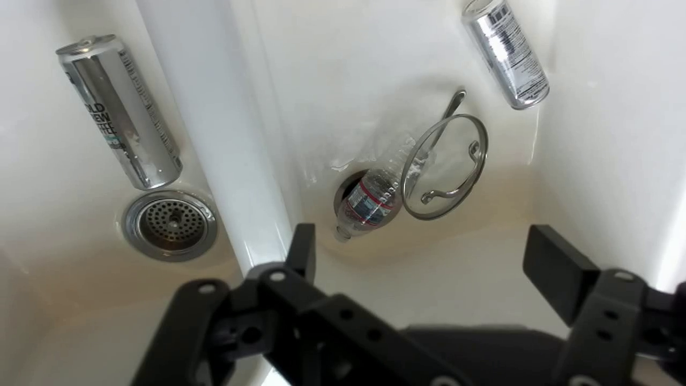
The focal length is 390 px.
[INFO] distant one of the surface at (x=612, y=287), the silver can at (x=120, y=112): The silver can at (x=120, y=112)
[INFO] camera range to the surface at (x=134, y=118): 40.5 centimetres
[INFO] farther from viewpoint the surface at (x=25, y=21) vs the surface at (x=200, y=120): The surface at (x=25, y=21)
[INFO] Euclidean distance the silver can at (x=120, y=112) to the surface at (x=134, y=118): 1.4 centimetres
